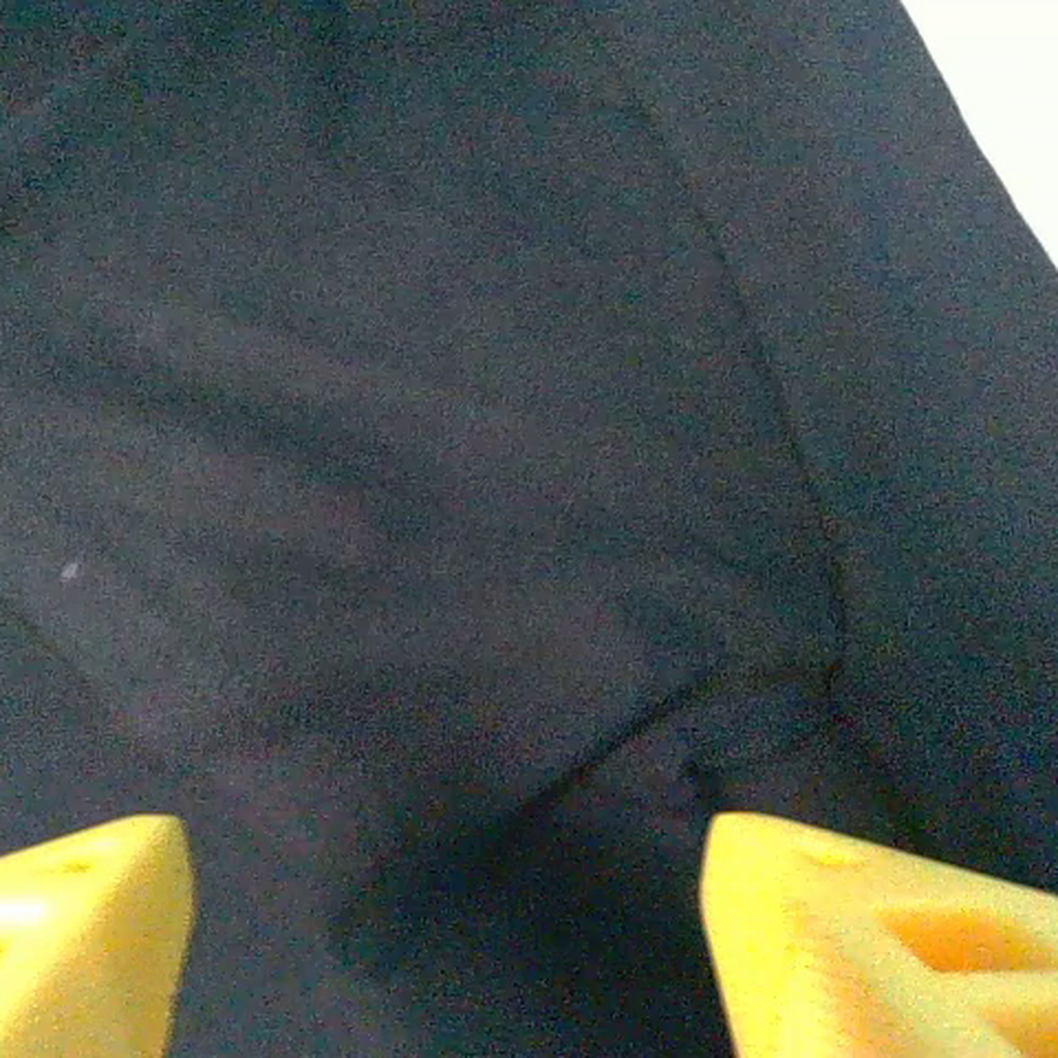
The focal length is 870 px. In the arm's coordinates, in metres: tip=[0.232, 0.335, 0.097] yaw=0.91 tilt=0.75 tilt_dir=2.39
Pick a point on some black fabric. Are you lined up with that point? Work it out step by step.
Black fabric: at (441, 452)
Going straight down, the gripper lands at: (413, 829)
Offset right in the picture ~ 0.006 m
Offset up in the picture ~ 0.078 m
Picture right, in the arm's axes = (cos(yaw), sin(yaw)) = (cos(0.91), sin(0.91)) = (0.614, 0.790)
Picture up, in the arm's axes = (-sin(yaw), cos(yaw)) = (-0.790, 0.614)
Move = offset right * picture right + offset up * picture up = 0.006 * (0.614, 0.790) + 0.078 * (-0.790, 0.614) = (-0.058, 0.053) m
Target = tip + move = (0.232, 0.335) + (-0.058, 0.053) = (0.174, 0.388) m
Distance to move = sqrt((-0.058)**2 + 0.053**2) = 0.079 m
Lined up (within 0.02 m)? 0.079 >= 0.02, so no
